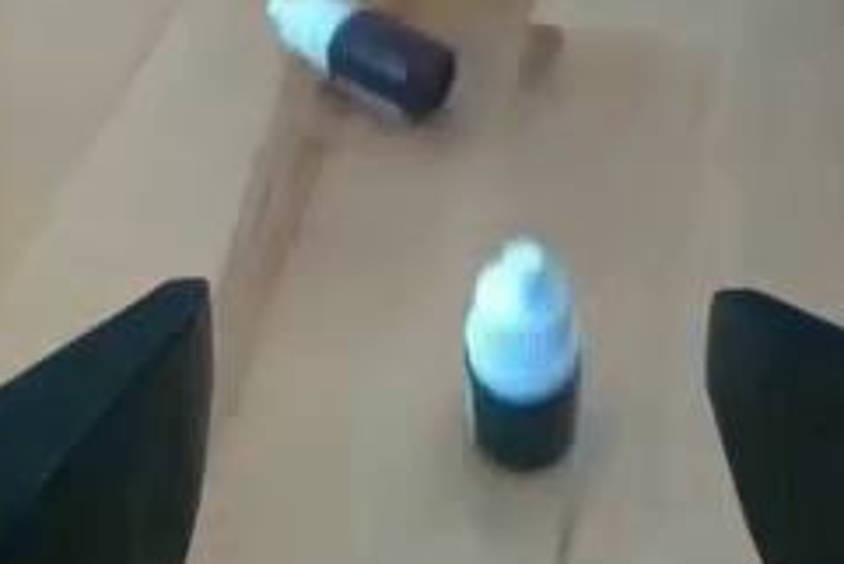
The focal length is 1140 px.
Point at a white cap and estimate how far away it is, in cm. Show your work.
Pixel: (523, 355)
Endpoints: (523, 239), (523, 401)
Size in the image = 401 − 239 = 162 px
Physical size ≈ 2.5 cm
Depth = focal length × physical size ÷ size in the image = 1140 × 2.5 ÷ 162 = 17.6 cm
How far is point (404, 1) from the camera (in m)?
0.285
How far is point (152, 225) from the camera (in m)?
0.241
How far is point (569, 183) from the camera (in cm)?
23.8
